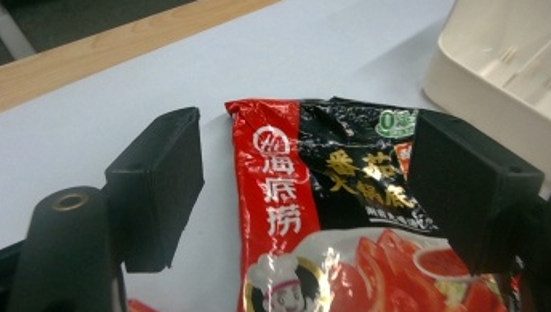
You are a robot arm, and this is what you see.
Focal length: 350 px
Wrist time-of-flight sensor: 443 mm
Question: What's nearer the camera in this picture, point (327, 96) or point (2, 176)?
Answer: point (2, 176)

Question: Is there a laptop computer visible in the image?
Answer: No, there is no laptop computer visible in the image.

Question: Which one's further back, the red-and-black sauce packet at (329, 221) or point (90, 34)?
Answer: point (90, 34)

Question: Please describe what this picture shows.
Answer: The picture shows two black gripper jaws open around a red and black food packet with Chinese lettering on a pale tabletop, with a cream-coloured container at the upper right.

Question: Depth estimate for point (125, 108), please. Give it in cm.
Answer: around 26.2 centimeters

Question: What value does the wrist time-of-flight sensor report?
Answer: The wrist time-of-flight sensor reports 443 mm.

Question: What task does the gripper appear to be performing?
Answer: The gripper appears to be positioned to grasp a packaged item from the table.

